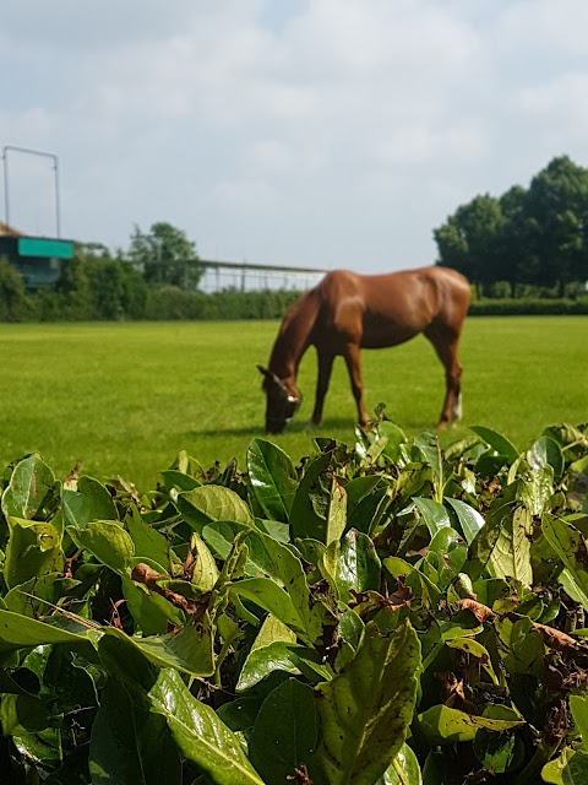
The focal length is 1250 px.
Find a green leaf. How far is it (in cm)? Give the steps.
Position in the image: (278, 580)
Edges: (218, 523), (321, 633)
Size in the image = √((321 - 218)² + (633 - 523)²) = 151 px
Physical size ≈ 12.0 cm
Depth = focal length · physical size / size in the image = 1250 · 12.0 / 151 = 99.3 cm
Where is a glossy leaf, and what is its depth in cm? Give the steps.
Position in the image: (457, 725)
Edges: (419, 725), (523, 724)
Size in the image = √((523 - 419)² + (725 - 724)²) = 104 px
Physical size ≈ 8.2 cm
Depth = focal length · physical size / size in the image = 1250 · 8.2 / 104 = 98.6 cm
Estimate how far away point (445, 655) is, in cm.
100.2
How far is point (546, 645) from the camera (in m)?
1.003
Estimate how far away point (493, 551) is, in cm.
102.4
